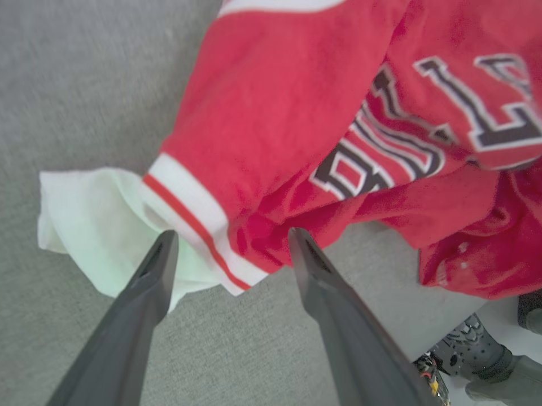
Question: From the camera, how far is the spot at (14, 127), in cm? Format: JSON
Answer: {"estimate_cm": 11.6}

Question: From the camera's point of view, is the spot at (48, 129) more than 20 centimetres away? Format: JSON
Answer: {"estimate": false}

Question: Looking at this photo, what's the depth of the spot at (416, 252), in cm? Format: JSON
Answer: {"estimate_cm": 22.5}

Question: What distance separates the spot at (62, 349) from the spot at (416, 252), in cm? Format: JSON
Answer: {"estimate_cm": 24.0}

